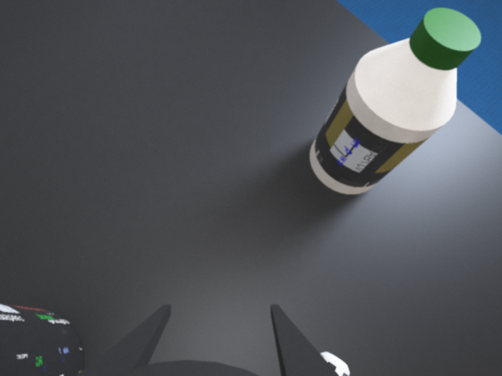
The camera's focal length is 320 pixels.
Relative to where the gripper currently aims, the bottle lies 9 cm right and 10 cm up.
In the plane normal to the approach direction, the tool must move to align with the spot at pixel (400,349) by 12 cm right and 6 cm down.
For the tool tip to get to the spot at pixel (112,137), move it 10 cm left, 9 cm up and 13 cm forward.
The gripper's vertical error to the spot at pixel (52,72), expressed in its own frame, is 15 cm up.
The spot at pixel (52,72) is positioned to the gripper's left.
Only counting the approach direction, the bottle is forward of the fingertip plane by 4 cm.
